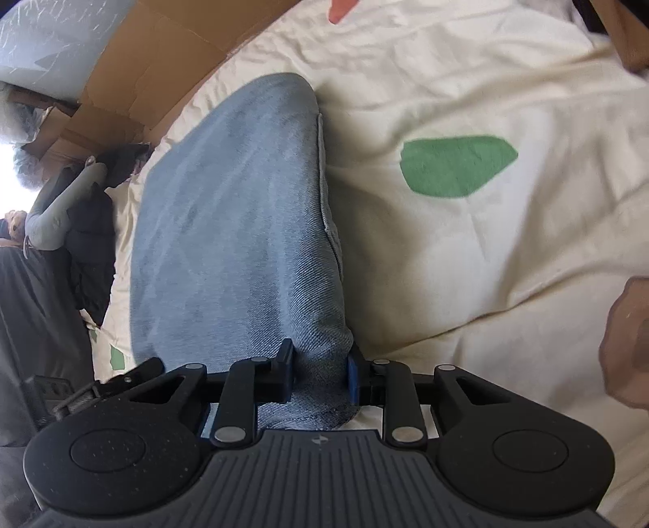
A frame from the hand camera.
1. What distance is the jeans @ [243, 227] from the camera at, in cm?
17.0
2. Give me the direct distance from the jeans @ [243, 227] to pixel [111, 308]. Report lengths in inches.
17.9
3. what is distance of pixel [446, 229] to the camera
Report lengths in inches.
6.3
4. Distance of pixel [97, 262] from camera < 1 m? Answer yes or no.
yes
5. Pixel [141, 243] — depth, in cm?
24.6
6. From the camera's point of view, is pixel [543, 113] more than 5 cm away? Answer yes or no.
yes
